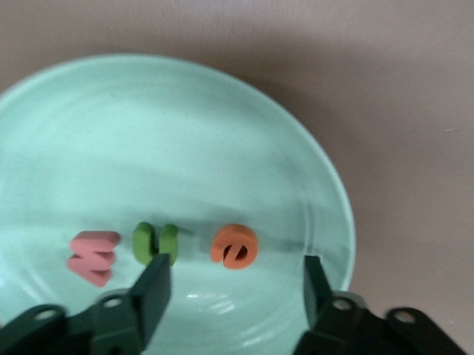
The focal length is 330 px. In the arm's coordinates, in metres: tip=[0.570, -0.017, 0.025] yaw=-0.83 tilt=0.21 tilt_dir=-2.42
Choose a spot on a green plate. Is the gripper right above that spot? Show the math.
Green plate: pixel (107, 142)
Going straight down, the gripper lands at: (241, 248)
Gap right in the picture: about -0.066 m
Gap up in the picture: about 0.061 m
Picture right, in the arm's axes = (cos(yaw), sin(yaw)) = (cos(-0.83), sin(-0.83)) = (0.675, -0.738)
Picture up, in the arm's axes = (-sin(yaw), cos(yaw)) = (0.738, 0.675)
Move = gap right * picture right + gap up * picture up = -0.066 * (0.675, -0.738) + 0.061 * (0.738, 0.675) = (0.000, 0.090) m
New position = tip + move = (0.570, -0.017) + (0.000, 0.090) = (0.570, 0.073) m
Length of the move = sqrt(0.000^2 + 0.090^2) = 0.090 m
Lined up (within 0.02 m)? 0.090 >= 0.02, so no
